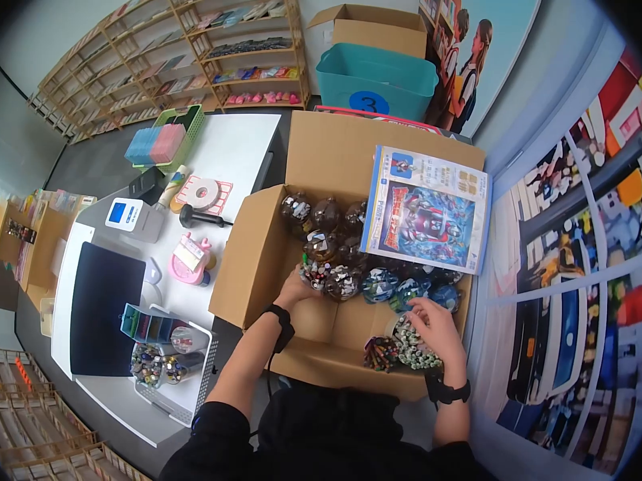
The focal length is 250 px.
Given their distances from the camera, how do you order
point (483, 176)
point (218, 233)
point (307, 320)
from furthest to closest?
1. point (218, 233)
2. point (307, 320)
3. point (483, 176)

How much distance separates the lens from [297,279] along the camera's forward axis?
0.566 metres

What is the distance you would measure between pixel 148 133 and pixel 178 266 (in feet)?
1.961

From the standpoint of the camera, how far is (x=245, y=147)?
858mm

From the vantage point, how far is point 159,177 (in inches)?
30.99

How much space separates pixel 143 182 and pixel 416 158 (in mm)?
916

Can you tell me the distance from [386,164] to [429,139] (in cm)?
15.7

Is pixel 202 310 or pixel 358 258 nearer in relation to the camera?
pixel 358 258

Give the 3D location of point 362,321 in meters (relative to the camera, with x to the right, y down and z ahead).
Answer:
(0.116, 0.226, 0.655)

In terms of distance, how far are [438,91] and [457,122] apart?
29.3 centimetres

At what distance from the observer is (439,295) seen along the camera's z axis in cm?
52.3

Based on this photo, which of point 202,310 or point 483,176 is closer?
point 483,176

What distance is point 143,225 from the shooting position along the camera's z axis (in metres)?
0.676

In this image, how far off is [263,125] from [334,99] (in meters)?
0.296

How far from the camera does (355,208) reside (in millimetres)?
585

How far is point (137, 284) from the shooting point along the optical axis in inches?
23.38

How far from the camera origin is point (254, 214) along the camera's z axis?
0.629 metres

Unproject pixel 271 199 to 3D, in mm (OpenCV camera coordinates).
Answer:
(-125, -104, 611)

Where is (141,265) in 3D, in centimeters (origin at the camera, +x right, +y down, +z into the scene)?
(-53.6, 6.9, 59.5)

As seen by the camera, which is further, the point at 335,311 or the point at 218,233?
the point at 218,233

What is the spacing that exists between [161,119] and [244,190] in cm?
64.2

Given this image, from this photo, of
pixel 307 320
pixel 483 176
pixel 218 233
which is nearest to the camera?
pixel 483 176

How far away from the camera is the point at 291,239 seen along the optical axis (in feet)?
2.448
